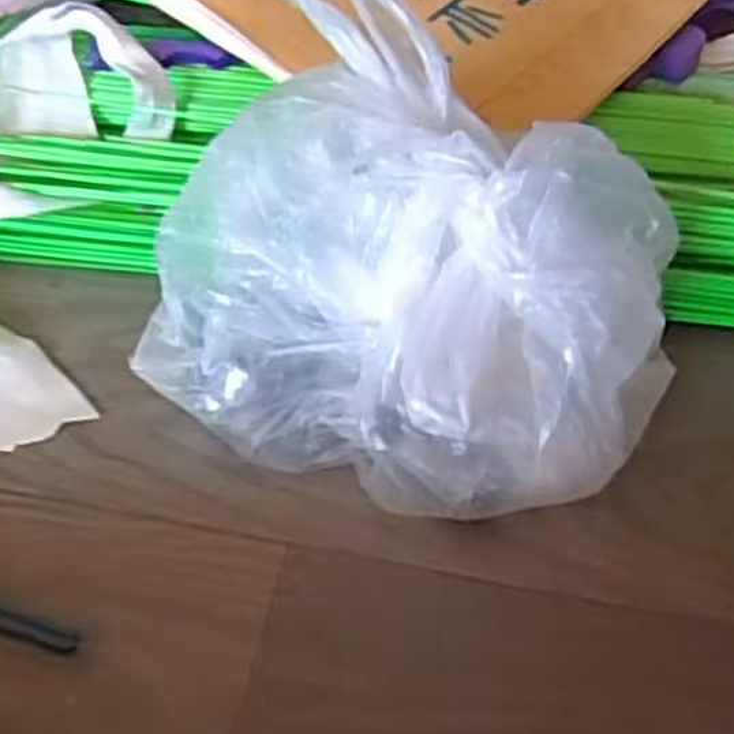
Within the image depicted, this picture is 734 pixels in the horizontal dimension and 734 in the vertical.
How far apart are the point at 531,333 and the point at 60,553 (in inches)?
6.62

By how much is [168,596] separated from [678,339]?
0.217 m

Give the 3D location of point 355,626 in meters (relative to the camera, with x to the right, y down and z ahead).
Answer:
(-0.003, 0.079, 0.326)

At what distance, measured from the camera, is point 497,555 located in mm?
343

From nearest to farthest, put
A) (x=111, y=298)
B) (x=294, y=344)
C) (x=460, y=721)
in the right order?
(x=460, y=721) → (x=294, y=344) → (x=111, y=298)

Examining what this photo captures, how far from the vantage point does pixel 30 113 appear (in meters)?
0.462

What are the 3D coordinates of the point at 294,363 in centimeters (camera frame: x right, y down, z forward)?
(-2.4, -0.2, 34.4)

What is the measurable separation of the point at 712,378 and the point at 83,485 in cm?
23.8

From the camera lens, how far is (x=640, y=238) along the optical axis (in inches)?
12.98

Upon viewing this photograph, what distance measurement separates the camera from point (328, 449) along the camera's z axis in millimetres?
352

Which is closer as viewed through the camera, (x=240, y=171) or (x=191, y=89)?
(x=240, y=171)

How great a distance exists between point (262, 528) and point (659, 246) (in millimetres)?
164

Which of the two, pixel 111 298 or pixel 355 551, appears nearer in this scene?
pixel 355 551

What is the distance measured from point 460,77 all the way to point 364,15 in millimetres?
110

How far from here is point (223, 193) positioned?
33.7 centimetres

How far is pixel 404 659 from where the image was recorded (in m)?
0.319

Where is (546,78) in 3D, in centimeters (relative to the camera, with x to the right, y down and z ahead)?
(8.3, -13.3, 44.6)

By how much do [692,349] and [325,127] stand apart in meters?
0.179

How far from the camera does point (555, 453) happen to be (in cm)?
32.4

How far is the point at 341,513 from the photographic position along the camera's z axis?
35.2 centimetres

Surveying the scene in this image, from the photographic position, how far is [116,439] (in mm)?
370

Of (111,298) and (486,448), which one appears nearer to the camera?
(486,448)

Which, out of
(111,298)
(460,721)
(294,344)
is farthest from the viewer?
(111,298)
